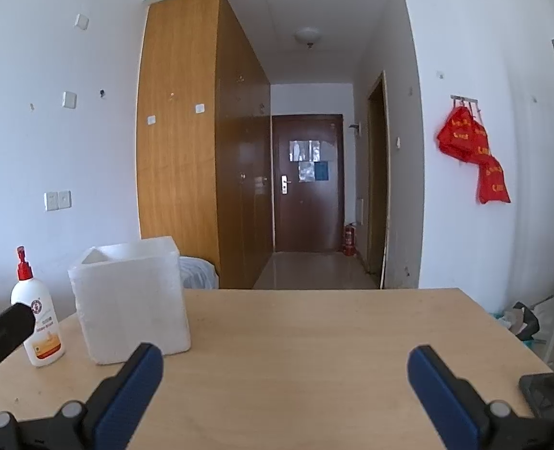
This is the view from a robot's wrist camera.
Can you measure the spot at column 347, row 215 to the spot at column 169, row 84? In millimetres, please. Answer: ~3079 mm
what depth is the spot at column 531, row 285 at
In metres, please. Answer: Estimated at 1.507 m.
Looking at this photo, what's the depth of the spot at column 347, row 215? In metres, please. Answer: Somewhere near 4.158 m.
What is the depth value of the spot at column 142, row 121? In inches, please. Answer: 70.8 in from the camera.
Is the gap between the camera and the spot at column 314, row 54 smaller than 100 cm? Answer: No.
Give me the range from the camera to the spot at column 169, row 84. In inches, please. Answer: Its depth is about 68.7 in.
